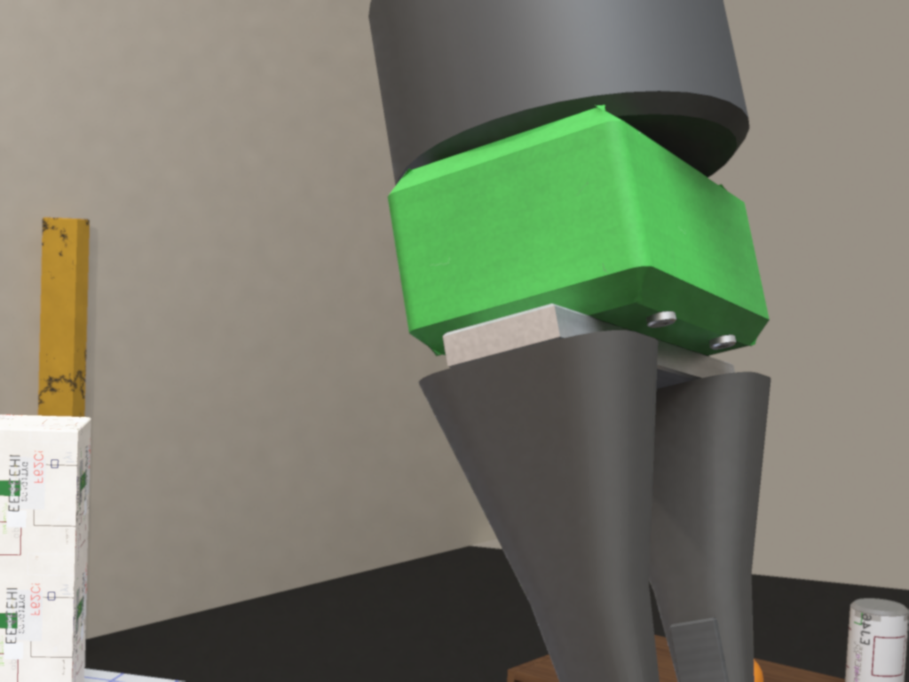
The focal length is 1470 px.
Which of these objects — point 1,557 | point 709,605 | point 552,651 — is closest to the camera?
point 552,651

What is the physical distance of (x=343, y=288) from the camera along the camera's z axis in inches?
186.65

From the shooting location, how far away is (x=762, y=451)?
293 millimetres

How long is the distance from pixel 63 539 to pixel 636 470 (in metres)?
0.713

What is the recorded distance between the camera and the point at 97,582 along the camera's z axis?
4.033 m

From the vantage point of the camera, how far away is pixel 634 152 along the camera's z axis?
24.1cm

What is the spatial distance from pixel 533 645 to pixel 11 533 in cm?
339.3

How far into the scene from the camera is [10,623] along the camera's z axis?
0.888 m

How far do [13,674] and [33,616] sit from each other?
0.123 ft

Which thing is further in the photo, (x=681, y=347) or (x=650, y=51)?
(x=681, y=347)

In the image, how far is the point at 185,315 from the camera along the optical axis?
420.9cm

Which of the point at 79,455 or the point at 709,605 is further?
the point at 79,455

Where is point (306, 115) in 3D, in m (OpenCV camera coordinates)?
(-0.457, -0.697, 4.536)

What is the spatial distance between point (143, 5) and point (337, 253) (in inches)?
41.83

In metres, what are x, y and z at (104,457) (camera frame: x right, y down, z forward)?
(-0.960, 0.320, 4.016)

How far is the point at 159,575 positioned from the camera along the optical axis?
421.2 cm

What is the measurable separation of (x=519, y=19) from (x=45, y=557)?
2.330 feet

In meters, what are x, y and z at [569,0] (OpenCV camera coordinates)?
(0.020, -0.058, 0.251)

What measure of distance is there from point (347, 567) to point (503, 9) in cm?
470.3

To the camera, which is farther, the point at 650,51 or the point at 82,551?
the point at 82,551

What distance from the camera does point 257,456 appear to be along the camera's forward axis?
176.81 inches

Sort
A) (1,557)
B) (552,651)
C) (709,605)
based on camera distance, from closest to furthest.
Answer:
(552,651), (709,605), (1,557)

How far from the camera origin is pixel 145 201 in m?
4.054
